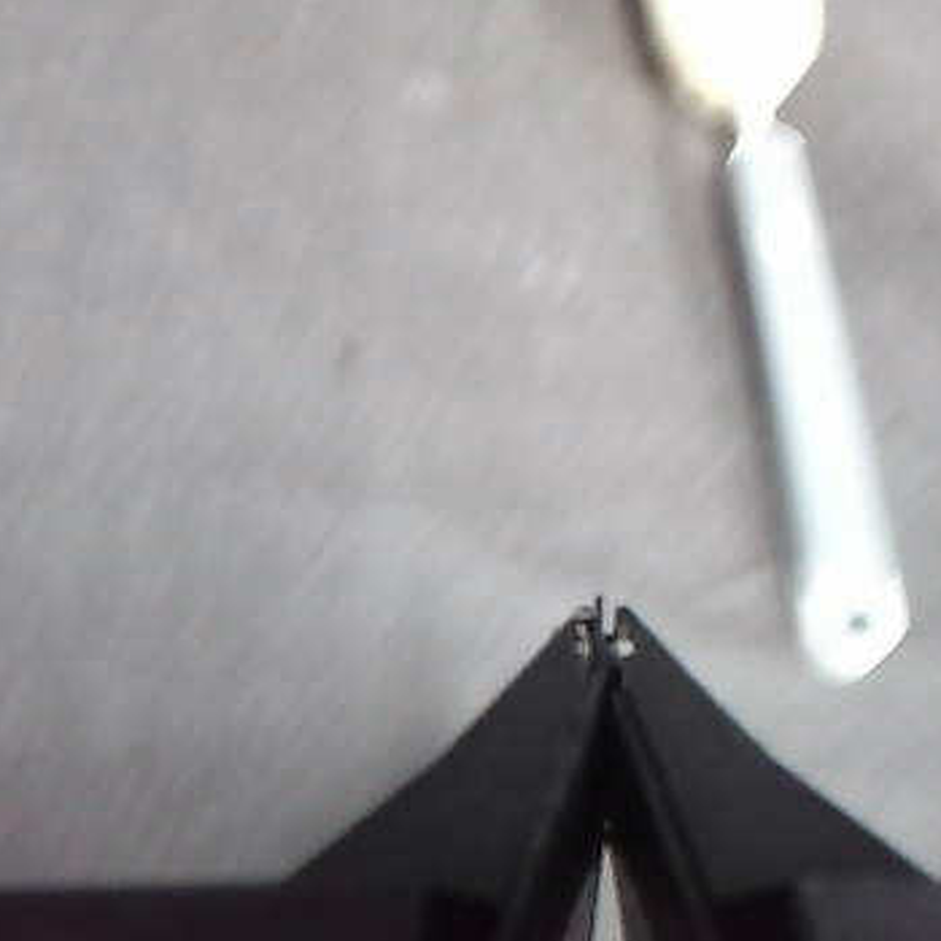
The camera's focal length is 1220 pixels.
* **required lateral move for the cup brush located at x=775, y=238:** right
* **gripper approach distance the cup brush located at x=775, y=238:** 201 millimeters
